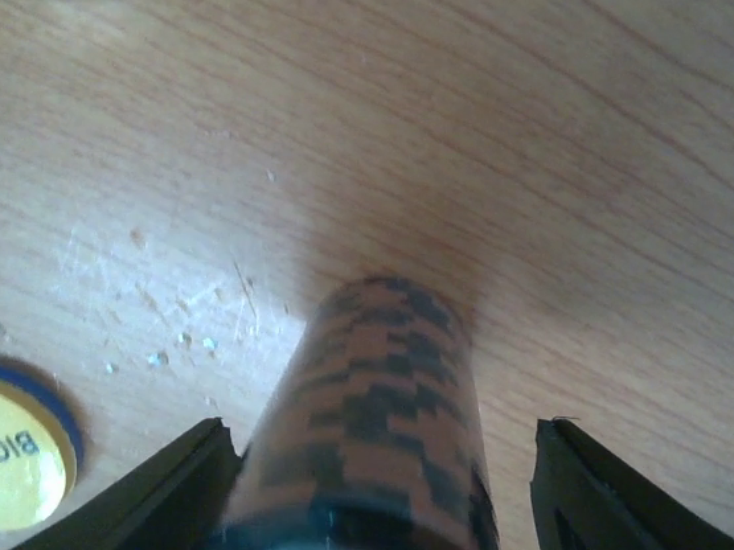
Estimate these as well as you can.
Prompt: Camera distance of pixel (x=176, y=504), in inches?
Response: From the lens, pixel (x=176, y=504) is about 2.7in away.

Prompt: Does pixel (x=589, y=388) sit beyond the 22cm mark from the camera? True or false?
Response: False

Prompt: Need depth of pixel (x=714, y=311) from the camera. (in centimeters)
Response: Pixel (x=714, y=311) sits 11.5cm from the camera.

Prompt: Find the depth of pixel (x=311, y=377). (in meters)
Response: Measured from the camera, pixel (x=311, y=377) is 0.083m away.

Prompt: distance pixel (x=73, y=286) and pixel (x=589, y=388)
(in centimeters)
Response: A string stretched from pixel (x=73, y=286) to pixel (x=589, y=388) would measure 12.6cm.

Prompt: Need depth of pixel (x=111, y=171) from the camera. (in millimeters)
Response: The distance from the camera to pixel (x=111, y=171) is 114mm.

